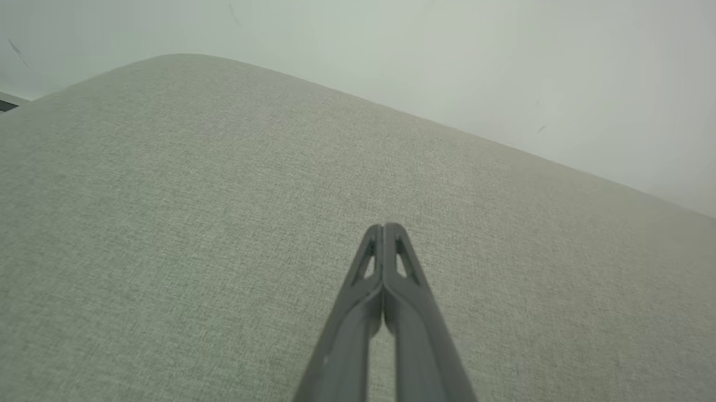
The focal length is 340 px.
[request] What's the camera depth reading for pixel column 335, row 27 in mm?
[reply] Roughly 601 millimetres
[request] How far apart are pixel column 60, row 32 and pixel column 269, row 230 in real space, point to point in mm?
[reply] Roughly 761 millimetres
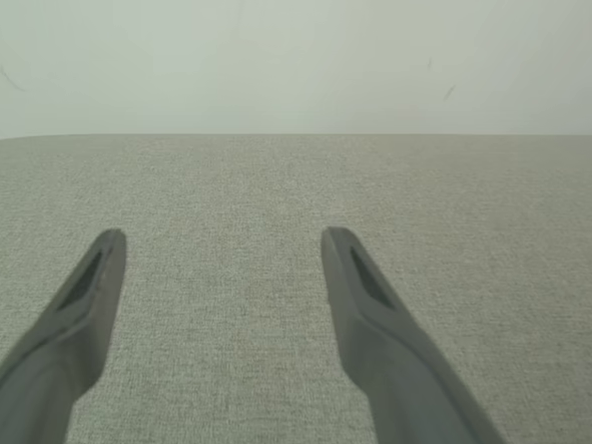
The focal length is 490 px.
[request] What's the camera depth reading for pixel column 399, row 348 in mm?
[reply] Roughly 80 millimetres
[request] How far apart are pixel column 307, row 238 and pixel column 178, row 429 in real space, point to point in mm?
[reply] Roughly 151 millimetres
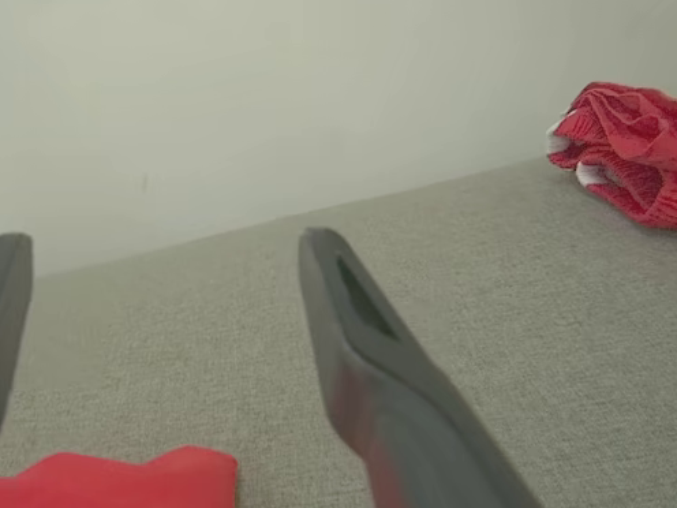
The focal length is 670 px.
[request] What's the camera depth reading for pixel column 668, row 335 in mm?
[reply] Roughly 304 millimetres
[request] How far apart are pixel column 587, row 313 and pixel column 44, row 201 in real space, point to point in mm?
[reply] Roughly 498 millimetres
